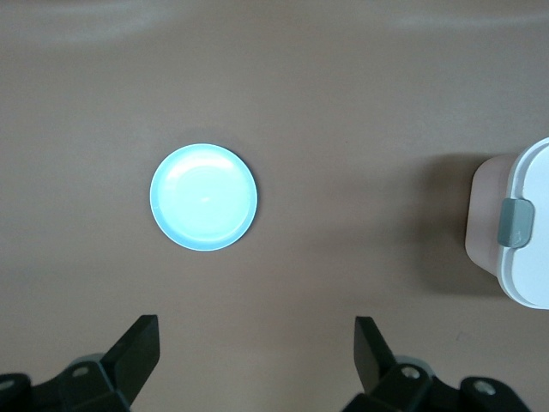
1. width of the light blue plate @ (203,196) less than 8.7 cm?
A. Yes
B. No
B
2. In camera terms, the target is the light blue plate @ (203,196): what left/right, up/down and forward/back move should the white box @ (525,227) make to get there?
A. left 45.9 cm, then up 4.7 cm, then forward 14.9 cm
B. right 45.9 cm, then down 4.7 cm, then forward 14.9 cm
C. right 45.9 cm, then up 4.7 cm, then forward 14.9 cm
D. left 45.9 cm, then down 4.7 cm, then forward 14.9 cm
A
